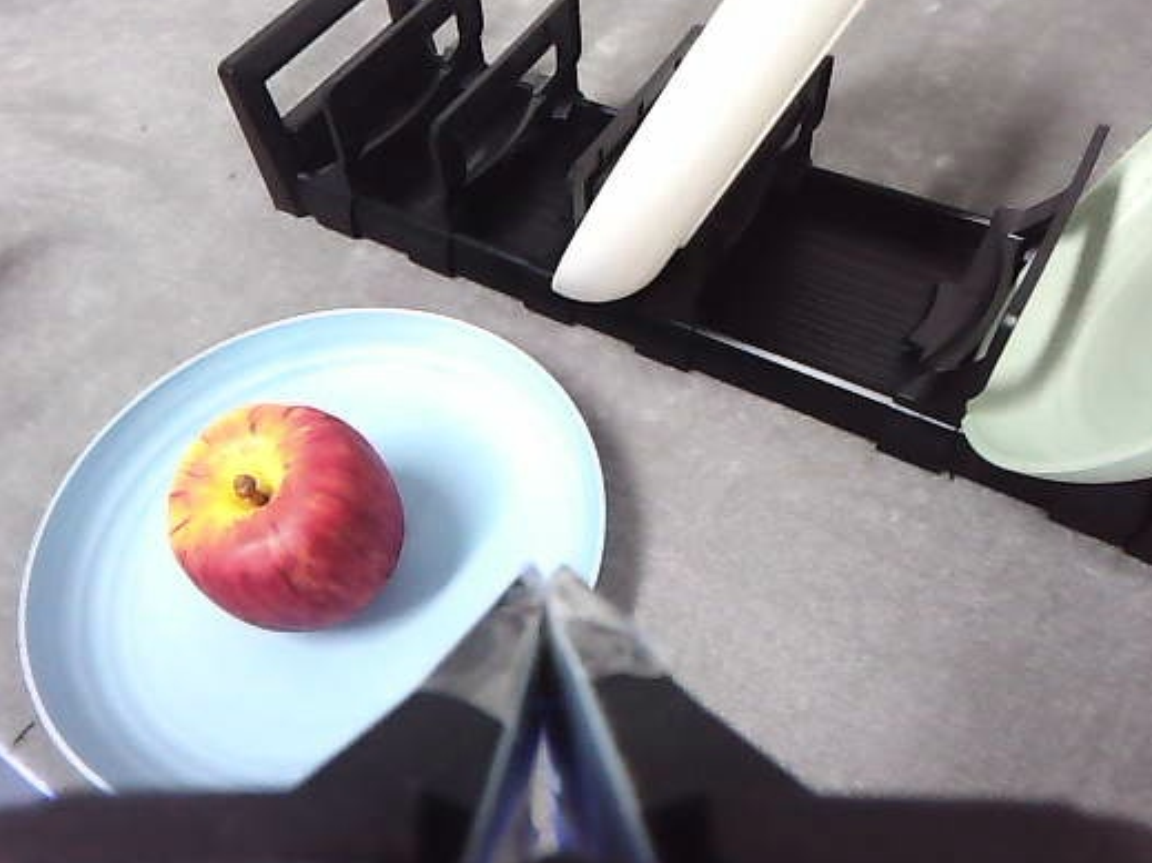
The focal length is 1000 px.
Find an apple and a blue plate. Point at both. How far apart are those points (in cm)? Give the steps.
Apple: at (287, 513), depth ≈ 29.4 cm
Blue plate: at (462, 429), depth ≈ 38.3 cm
Gap in the image plane ≈ 4.9 cm
Depth gap = 38.3 − 29.4 = 8.9 cm
Distance = √(gap in the image plane² + depth gap²) = √(4.9² + 8.9²) = 10.2 cm
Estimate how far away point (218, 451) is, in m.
0.312
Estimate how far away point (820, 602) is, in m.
0.333
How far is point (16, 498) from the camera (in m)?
0.394
